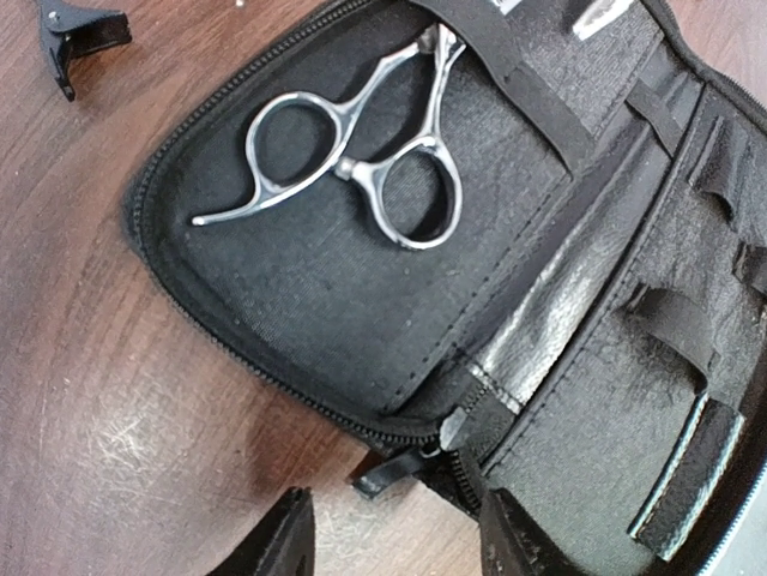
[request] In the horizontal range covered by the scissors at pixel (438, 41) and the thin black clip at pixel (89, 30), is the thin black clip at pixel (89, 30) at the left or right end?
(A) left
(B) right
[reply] (A) left
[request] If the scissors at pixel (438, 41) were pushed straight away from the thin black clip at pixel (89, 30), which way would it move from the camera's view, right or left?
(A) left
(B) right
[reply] (B) right
